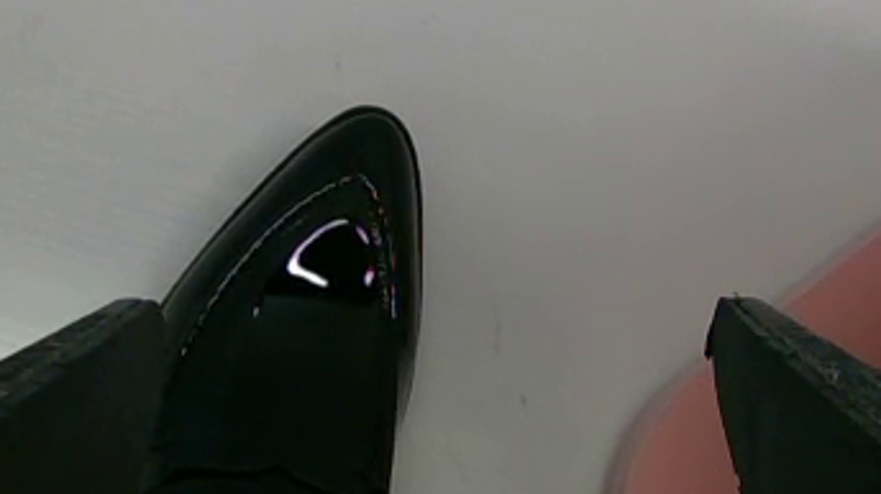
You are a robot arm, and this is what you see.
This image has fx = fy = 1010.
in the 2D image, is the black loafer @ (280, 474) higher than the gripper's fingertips no
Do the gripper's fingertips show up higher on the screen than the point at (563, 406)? yes
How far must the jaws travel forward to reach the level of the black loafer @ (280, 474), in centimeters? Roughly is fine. 4 centimeters
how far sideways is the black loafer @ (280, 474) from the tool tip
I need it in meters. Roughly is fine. 0.05 meters left
